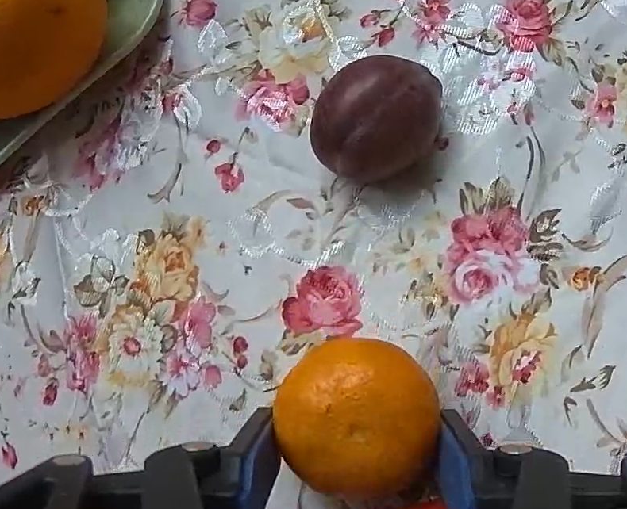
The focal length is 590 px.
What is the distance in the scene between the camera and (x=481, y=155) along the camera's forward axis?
173 mm

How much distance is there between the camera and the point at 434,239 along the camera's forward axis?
0.572 ft

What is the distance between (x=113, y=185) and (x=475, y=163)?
123 millimetres

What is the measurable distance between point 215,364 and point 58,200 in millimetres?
87

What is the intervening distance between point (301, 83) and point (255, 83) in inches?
0.64

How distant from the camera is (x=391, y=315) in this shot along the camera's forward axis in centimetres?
17.4

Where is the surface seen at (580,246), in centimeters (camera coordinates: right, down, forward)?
(8.0, -0.3, 16.5)

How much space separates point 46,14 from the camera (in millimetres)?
165

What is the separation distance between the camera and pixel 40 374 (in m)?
0.20

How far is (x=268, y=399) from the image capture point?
17.9 centimetres

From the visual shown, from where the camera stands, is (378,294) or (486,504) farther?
(378,294)

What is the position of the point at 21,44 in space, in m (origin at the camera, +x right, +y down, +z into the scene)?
(-0.095, -0.068, 0.165)

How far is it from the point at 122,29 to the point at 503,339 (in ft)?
0.57

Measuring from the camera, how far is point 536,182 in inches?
6.69

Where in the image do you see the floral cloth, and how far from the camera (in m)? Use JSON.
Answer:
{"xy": [585, 75], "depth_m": 0.172}

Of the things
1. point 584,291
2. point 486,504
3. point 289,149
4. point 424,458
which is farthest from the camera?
point 289,149

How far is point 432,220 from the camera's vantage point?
0.17 meters

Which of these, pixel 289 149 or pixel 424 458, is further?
pixel 289 149
